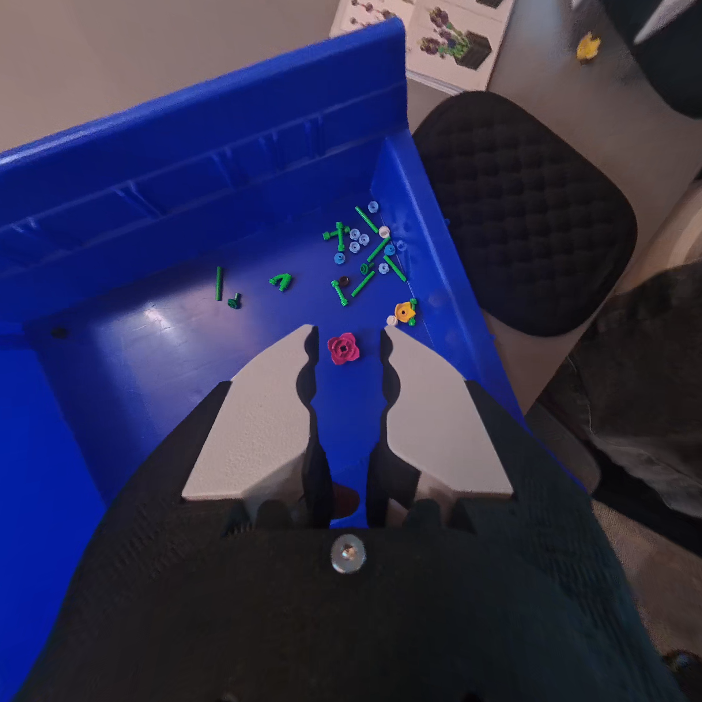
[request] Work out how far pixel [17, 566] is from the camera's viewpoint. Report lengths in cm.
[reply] 14.9 centimeters
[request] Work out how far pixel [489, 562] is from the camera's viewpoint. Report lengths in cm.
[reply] 4.8 centimeters
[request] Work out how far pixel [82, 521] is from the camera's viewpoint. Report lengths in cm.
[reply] 18.8 centimeters
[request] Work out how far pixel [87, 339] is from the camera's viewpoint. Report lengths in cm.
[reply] 20.3 centimeters
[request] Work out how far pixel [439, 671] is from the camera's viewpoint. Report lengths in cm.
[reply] 3.8 centimeters
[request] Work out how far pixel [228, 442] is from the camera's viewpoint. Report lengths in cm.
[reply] 7.3 centimeters
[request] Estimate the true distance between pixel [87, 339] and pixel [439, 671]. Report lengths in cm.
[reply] 25.9 centimeters
